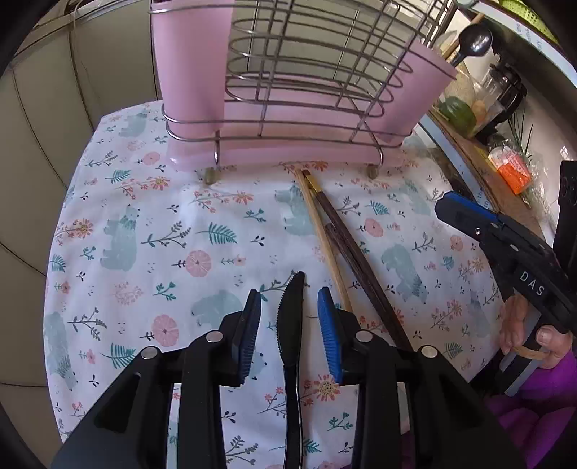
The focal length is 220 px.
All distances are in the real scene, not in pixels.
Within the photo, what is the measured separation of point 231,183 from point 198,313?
0.12 meters

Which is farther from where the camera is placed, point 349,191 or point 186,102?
point 349,191

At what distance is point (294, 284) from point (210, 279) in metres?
0.06

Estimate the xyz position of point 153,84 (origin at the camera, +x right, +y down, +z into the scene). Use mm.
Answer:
(-557, -632, 620)

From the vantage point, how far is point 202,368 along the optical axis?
60 mm

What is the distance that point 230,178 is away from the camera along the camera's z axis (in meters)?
0.20

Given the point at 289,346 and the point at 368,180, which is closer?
the point at 289,346

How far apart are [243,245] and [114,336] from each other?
12.8cm

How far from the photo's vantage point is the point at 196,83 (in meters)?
0.12

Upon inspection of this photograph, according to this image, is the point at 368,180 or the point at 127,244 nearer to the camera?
the point at 127,244

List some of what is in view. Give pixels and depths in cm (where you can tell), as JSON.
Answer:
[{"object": "orange packet", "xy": [511, 169]}, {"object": "black plastic knife", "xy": [290, 324], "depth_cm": 14.8}]

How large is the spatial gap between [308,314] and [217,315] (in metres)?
0.07

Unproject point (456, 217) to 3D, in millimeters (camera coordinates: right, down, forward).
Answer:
(122, -15, 127)

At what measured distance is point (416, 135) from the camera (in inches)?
12.08

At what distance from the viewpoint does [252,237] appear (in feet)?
0.58

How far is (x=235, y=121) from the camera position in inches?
6.32

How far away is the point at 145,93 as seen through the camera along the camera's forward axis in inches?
25.31

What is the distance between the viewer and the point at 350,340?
0.08 m
